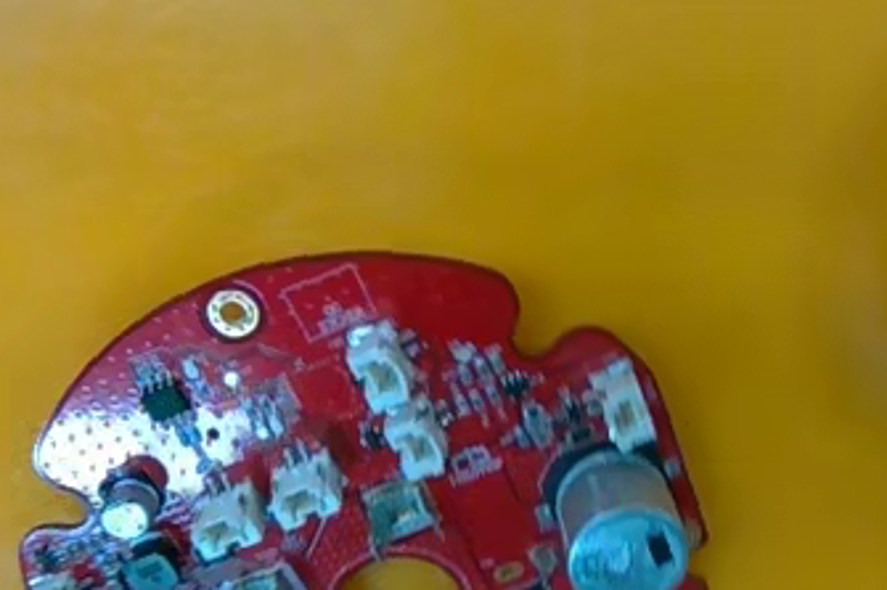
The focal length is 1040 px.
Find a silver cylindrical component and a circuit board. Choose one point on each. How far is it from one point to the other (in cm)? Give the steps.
Silver cylindrical component: pixel (618, 530), depth ~ 13.1 cm
Circuit board: pixel (226, 472), depth ~ 13.9 cm
Gap in the image plane ~ 5.2 cm
Depth gap = 13.9 - 13.1 = 0.8 cm
Distance = sqrt(gap in the image plane**2 + depth gap**2) = sqrt(5.2**2 + 0.8**2) = 5.3 cm
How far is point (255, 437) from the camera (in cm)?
13.7
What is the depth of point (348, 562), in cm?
14.8
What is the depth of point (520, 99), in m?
0.135
